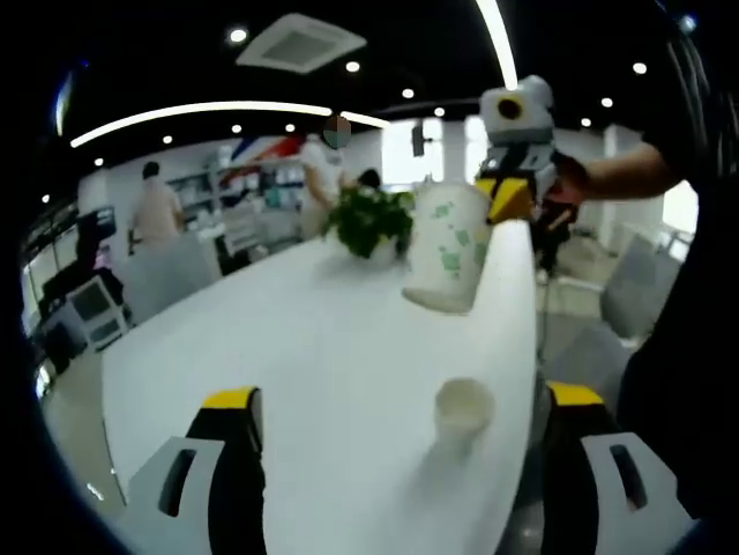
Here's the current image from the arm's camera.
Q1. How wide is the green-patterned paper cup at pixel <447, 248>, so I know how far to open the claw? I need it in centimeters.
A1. About 5.3 centimeters

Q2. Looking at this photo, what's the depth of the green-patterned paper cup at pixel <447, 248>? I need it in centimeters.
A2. About 15.4 centimeters

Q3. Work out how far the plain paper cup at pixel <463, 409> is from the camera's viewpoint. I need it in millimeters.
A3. About 246 millimeters

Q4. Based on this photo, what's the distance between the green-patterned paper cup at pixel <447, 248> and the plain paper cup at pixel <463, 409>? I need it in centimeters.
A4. About 19.4 centimeters

